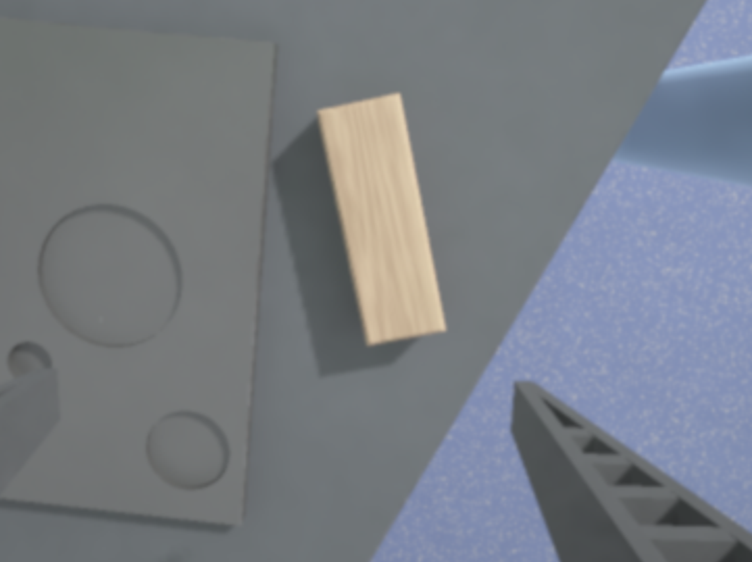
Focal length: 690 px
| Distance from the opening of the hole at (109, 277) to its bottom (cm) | 0.3 cm |
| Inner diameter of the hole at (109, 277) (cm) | 5.3 cm |
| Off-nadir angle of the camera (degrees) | 13 deg |
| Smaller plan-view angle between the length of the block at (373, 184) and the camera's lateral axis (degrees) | 78 deg |
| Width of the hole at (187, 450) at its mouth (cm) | 3.2 cm |
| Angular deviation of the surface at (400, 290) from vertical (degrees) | 90 deg |
